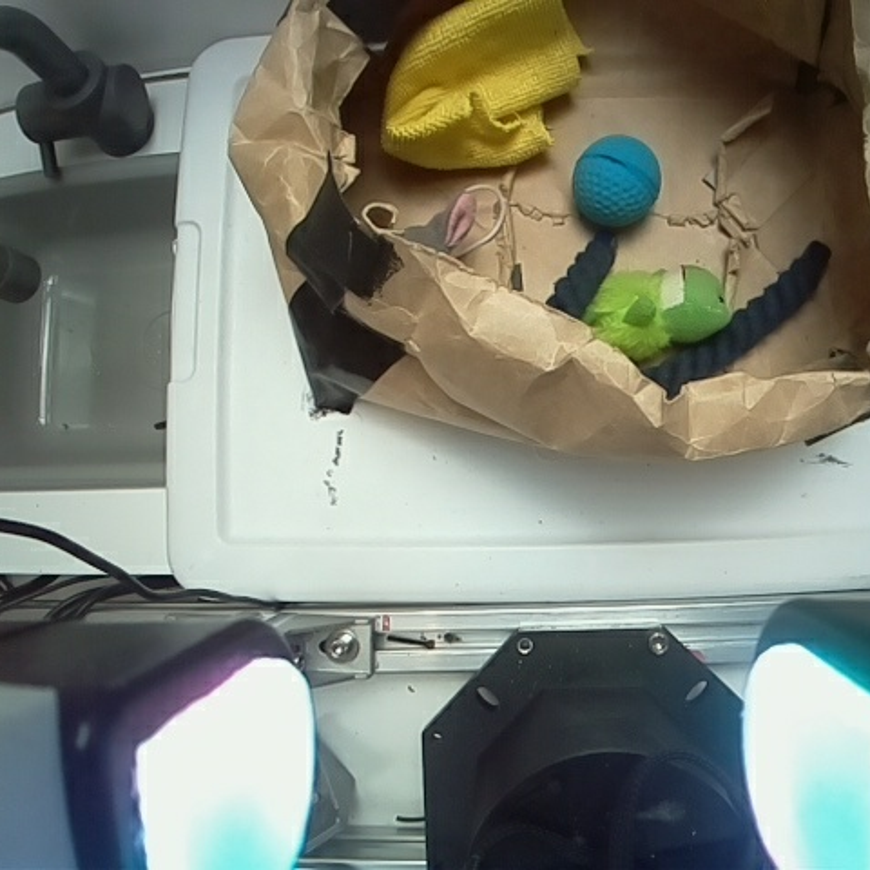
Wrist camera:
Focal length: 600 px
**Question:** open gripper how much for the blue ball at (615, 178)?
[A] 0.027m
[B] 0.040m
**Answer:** [B]

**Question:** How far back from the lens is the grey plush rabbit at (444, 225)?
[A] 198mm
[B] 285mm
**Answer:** [B]

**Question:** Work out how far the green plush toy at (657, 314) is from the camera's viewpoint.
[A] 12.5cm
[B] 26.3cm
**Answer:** [B]

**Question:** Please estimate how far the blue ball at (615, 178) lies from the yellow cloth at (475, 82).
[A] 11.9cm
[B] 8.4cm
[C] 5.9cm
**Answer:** [B]

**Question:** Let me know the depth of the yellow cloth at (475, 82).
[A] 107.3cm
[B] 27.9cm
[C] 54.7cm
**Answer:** [B]

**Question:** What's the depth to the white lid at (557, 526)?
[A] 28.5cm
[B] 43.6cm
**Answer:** [A]

